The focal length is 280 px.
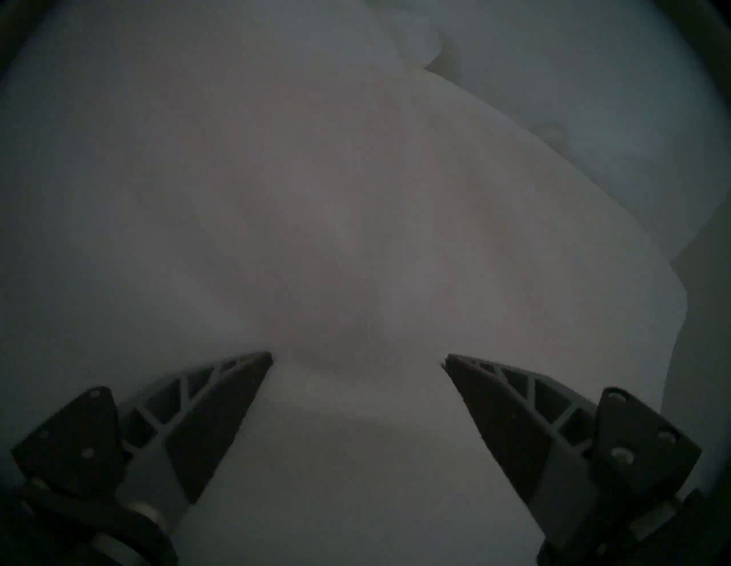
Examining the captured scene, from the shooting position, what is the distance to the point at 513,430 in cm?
7.2

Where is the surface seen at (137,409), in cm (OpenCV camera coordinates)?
(-5.6, 3.2, 6.0)

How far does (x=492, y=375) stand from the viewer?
8.6 cm

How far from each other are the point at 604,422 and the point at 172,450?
0.10 metres

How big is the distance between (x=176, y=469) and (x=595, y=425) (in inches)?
4.00

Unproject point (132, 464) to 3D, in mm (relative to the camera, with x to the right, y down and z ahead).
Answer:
(-47, 38, 46)

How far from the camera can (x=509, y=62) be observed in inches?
10.12

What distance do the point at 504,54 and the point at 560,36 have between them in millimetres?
68

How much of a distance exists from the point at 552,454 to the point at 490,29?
36.6 cm

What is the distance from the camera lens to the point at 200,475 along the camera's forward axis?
0.07 meters

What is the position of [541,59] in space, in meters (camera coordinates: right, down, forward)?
(0.197, -0.242, 0.245)

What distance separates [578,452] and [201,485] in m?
0.10

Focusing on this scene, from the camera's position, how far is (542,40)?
0.759ft

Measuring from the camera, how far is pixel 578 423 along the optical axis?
6.2cm

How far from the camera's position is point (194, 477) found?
2.57 inches

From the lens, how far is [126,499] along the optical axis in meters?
0.04

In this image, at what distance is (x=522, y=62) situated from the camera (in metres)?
0.25
